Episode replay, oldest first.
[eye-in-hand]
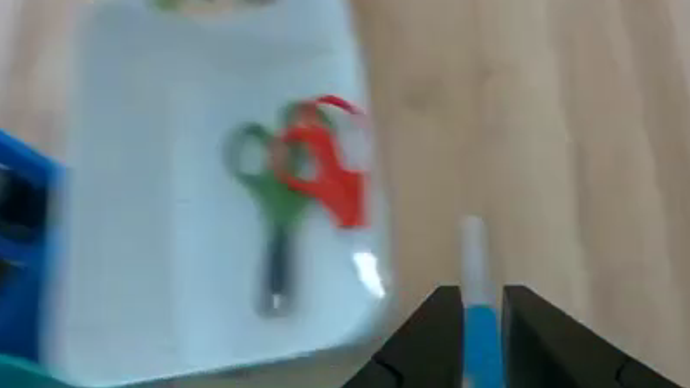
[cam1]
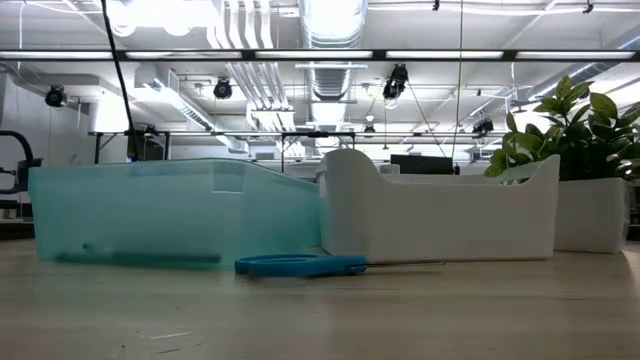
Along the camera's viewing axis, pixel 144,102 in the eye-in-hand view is 33 cm out.
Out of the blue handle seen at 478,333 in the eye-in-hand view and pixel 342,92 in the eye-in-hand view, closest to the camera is the blue handle seen at 478,333 in the eye-in-hand view.
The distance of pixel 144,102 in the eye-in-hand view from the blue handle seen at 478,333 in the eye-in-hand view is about 22 cm.
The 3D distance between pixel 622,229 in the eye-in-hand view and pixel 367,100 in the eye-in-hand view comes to 17 cm.
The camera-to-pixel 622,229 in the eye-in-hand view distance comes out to 28 cm.
